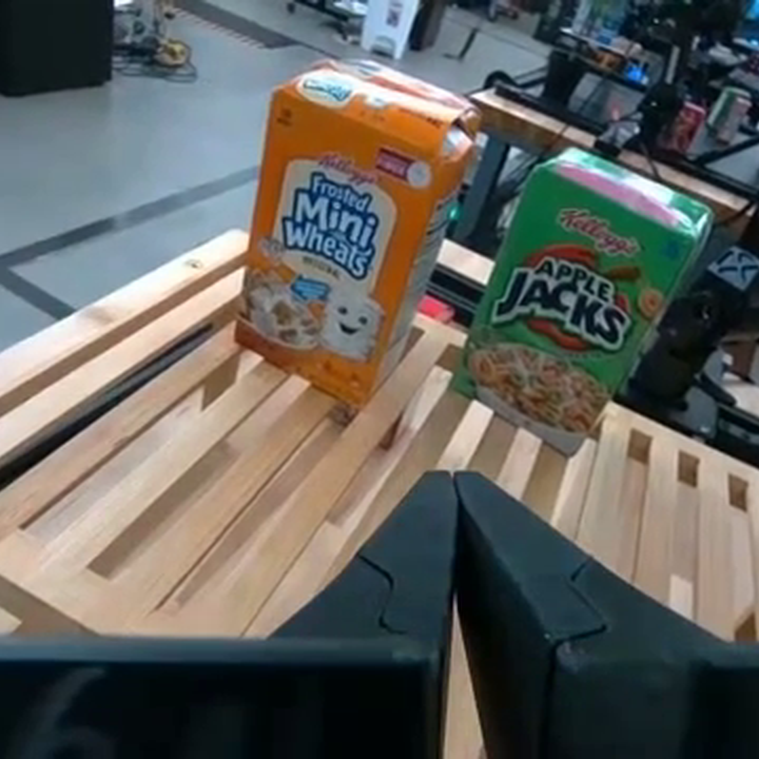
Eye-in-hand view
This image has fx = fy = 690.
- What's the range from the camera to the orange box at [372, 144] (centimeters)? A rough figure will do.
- Around 26 cm.
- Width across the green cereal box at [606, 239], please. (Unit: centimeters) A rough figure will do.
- About 7 cm.
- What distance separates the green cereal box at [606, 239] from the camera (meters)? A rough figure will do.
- 0.28 m.
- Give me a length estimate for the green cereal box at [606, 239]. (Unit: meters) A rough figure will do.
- Best guess, 0.12 m.
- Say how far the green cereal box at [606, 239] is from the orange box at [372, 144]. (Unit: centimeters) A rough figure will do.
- I'd say 10 cm.
